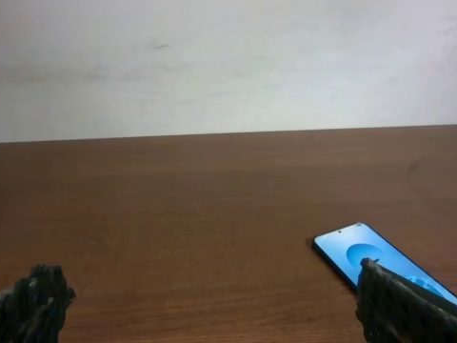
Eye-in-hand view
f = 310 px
Q: Estimate how far the phone at x=352, y=243 sits to the left or right of the gripper tips.
A: 152 millimetres to the right
Q: How far forward until the jaws are level with the phone at x=352, y=243?
A: 199 millimetres
